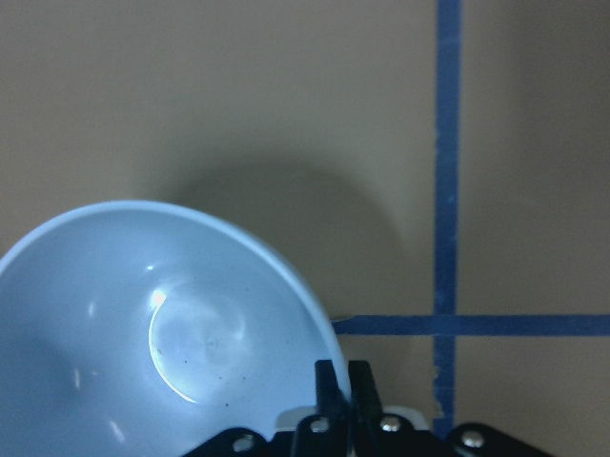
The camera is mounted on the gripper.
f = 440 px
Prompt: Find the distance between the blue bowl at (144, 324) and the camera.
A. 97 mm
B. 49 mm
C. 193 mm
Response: C. 193 mm

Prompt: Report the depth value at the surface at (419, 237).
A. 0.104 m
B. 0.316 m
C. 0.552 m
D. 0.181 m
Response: D. 0.181 m

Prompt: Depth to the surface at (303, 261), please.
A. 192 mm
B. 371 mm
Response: A. 192 mm

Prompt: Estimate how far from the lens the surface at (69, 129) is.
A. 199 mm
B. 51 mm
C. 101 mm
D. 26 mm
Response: A. 199 mm

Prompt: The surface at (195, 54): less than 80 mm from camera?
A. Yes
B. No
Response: B. No

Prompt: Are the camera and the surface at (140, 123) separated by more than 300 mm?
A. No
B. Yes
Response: A. No

